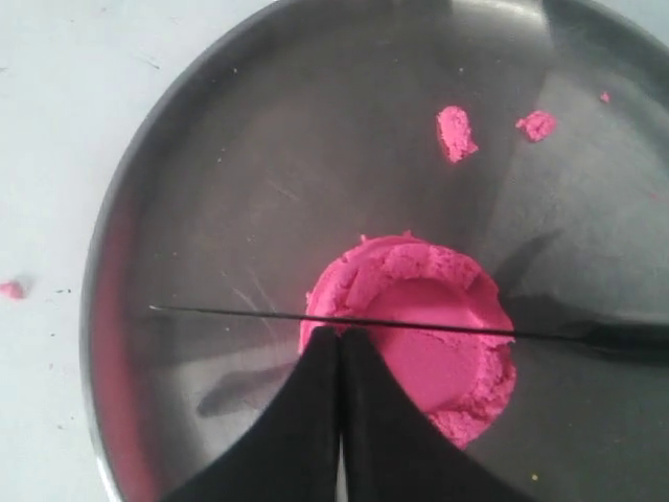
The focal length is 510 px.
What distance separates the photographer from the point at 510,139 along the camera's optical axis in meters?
0.210

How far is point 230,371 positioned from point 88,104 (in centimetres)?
12.0

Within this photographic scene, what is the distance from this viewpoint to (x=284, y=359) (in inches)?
7.26

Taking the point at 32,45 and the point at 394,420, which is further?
the point at 32,45

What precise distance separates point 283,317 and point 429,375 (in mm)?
56

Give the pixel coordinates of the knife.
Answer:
[346, 323]

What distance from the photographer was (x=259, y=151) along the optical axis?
203 mm

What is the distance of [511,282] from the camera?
197 mm

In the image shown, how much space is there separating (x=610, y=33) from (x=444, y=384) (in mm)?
157

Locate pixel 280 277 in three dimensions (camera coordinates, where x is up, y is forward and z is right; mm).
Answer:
(-19, 195, -20)

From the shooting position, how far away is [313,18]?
0.672ft

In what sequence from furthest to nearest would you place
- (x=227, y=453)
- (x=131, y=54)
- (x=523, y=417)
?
(x=131, y=54), (x=523, y=417), (x=227, y=453)

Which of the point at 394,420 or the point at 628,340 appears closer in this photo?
the point at 394,420

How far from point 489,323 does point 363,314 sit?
4.0cm

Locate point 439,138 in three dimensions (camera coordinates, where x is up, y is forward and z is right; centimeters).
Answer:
(3.6, 20.7, 4.3)

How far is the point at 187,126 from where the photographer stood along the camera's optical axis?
0.651 ft

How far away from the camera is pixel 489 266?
0.198 metres

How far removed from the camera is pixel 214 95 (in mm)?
200
